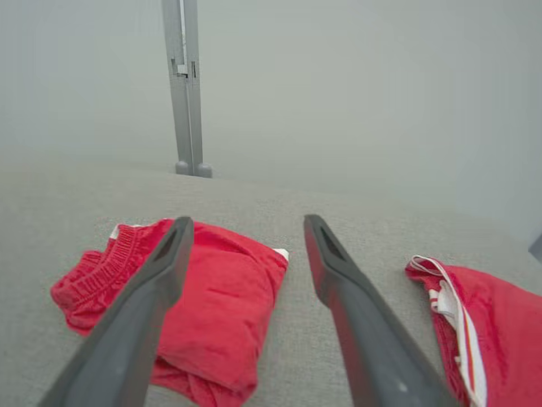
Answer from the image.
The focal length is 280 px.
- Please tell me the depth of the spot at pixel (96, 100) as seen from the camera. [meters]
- ~0.705m
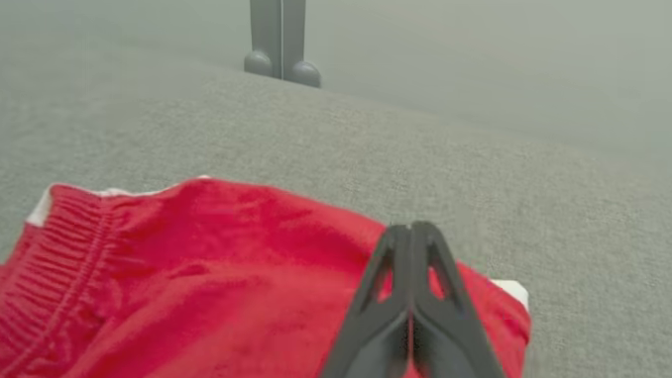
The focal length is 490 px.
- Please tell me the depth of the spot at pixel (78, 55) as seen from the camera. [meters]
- ~0.358m
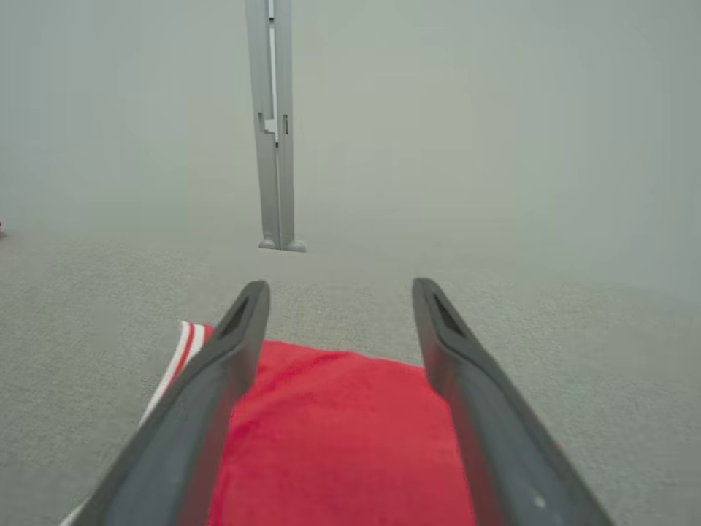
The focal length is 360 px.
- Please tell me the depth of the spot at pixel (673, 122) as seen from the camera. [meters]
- ~0.605m
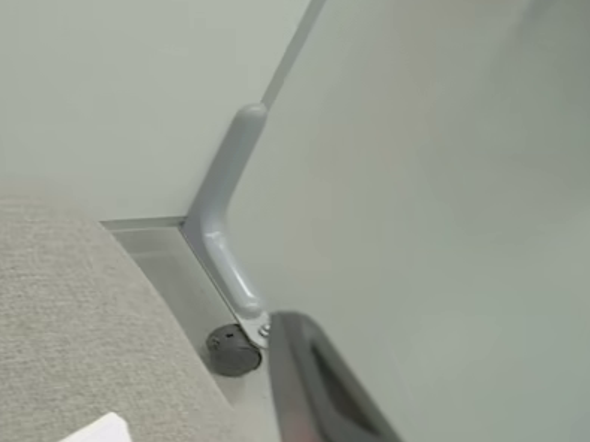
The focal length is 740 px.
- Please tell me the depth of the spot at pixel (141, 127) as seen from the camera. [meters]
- ~0.767m
